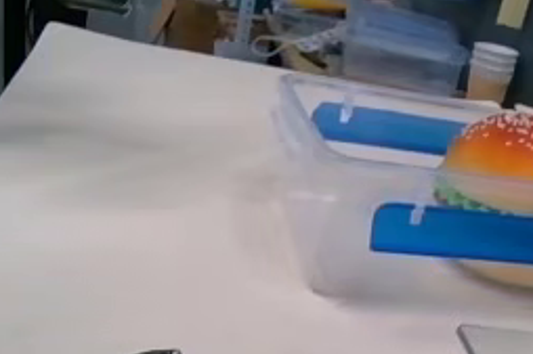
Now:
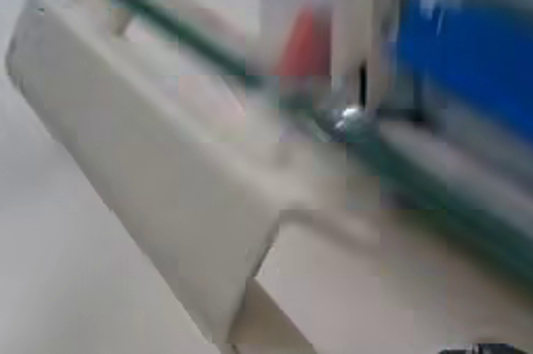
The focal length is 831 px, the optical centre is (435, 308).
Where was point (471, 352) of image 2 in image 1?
on the gripper
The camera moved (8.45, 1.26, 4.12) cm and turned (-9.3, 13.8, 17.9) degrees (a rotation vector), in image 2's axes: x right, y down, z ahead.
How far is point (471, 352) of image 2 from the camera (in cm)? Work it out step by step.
In image 1: it moves with the camera, so can't triangulate
Estimated depth ≈ 8.9 cm
